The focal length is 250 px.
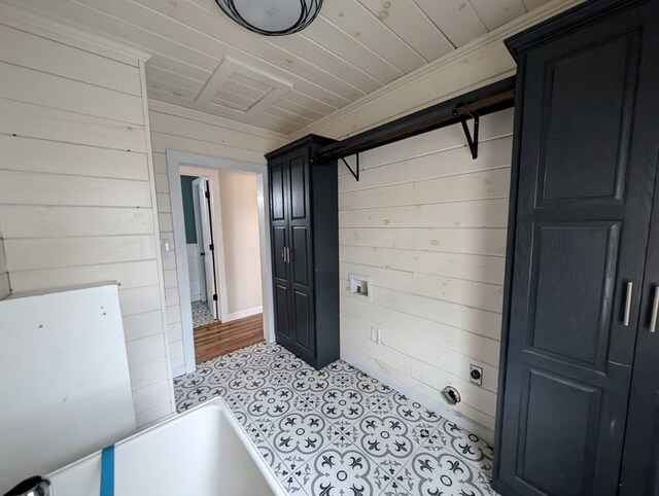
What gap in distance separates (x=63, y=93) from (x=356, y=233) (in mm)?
2071

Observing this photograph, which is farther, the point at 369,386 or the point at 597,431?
the point at 369,386

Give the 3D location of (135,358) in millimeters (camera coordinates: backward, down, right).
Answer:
(-1664, 730, -1281)

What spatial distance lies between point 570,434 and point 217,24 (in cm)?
255

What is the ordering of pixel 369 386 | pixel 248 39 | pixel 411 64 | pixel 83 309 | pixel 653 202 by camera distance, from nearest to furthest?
pixel 653 202 → pixel 83 309 → pixel 248 39 → pixel 411 64 → pixel 369 386

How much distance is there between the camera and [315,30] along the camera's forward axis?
1382 mm

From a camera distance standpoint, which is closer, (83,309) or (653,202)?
(653,202)

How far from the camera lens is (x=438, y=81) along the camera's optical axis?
5.61 ft

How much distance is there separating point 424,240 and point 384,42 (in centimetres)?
126

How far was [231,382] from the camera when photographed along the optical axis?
7.52 ft

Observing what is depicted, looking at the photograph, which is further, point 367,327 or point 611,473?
point 367,327

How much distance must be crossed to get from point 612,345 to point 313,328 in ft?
6.42

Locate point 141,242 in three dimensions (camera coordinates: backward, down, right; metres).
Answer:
(-1.63, -0.04, -1.21)

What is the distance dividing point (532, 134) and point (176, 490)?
81.3 inches

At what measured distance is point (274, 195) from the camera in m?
2.72

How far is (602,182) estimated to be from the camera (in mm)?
913

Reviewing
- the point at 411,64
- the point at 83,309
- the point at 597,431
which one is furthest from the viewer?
the point at 411,64

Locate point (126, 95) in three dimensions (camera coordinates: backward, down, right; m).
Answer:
(-1.54, -0.93, -1.24)

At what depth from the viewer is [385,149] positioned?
202 centimetres

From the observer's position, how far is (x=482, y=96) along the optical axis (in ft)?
4.24

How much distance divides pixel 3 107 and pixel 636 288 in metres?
2.81

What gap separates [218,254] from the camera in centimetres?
371

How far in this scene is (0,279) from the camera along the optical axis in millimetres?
1171
